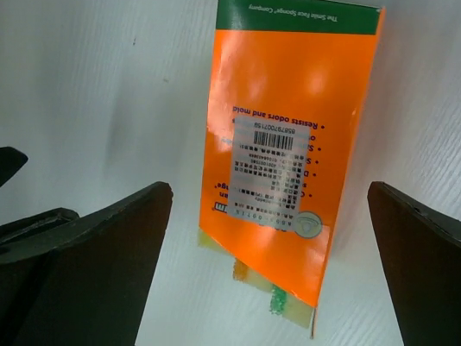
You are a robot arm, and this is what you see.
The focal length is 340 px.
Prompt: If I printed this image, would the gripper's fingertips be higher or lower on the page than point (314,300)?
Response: higher

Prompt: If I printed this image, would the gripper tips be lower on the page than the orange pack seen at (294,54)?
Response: yes

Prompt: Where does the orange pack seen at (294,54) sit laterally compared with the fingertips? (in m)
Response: 0.011 metres right

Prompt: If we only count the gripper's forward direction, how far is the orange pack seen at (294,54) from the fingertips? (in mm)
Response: 34 millimetres

